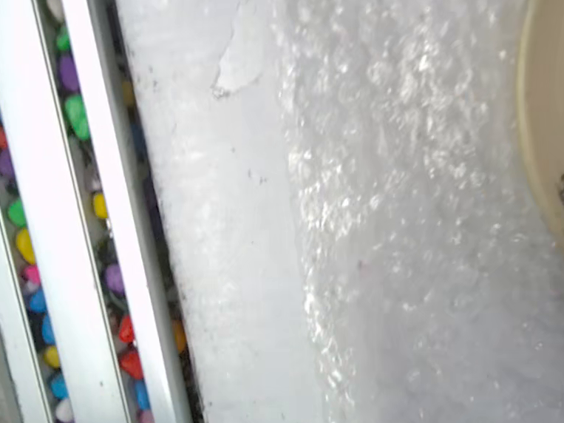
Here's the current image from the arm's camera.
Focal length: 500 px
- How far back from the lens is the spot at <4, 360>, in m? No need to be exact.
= 0.20
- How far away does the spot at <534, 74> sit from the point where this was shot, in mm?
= 148
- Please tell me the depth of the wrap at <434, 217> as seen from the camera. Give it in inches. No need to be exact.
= 7
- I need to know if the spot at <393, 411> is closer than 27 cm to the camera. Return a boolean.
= true
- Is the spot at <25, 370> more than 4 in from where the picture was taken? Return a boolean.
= true
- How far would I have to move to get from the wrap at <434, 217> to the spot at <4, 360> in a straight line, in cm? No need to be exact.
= 17
